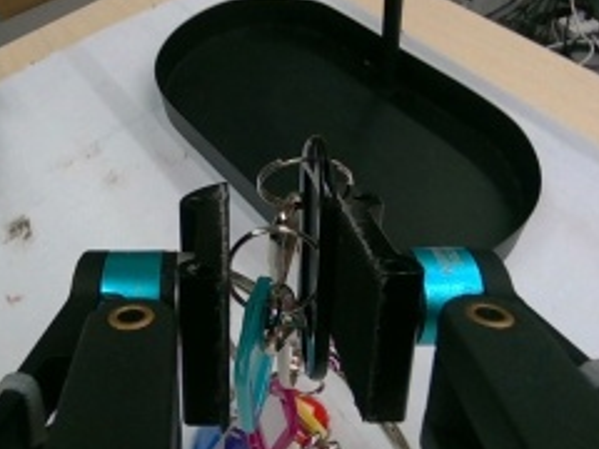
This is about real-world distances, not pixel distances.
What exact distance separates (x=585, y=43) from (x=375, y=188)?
1334mm

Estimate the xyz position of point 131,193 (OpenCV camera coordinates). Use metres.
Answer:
(-0.118, -0.022, 0.368)

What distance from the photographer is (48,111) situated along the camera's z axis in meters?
0.424

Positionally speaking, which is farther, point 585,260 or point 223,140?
point 223,140

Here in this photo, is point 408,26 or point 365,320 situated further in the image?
point 408,26

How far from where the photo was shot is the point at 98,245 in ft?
1.123

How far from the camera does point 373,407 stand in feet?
0.292

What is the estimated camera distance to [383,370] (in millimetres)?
86

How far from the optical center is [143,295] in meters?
0.078

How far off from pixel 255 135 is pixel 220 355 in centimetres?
32.4

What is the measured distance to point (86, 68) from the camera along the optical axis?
17.85 inches

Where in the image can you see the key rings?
(303, 193)

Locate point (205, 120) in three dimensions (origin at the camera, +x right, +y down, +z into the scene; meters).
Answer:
(-0.072, -0.080, 0.408)

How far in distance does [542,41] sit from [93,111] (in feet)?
4.393

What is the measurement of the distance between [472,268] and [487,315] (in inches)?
0.45

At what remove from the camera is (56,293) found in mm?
322

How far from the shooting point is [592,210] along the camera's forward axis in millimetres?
348

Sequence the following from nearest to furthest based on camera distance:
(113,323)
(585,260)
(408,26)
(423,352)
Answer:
(113,323) < (423,352) < (585,260) < (408,26)
